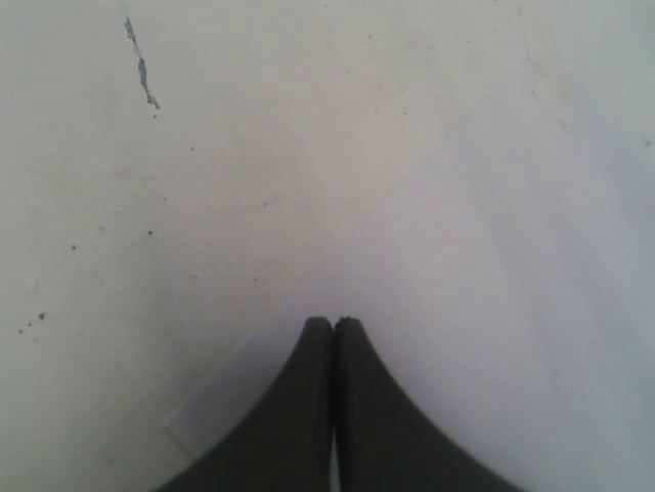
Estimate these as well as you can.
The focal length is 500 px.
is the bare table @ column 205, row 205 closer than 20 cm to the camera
yes

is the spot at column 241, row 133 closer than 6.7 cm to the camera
no

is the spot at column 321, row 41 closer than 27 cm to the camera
yes

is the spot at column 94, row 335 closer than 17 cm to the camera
yes

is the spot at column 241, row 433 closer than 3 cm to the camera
no

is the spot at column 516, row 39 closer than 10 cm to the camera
no

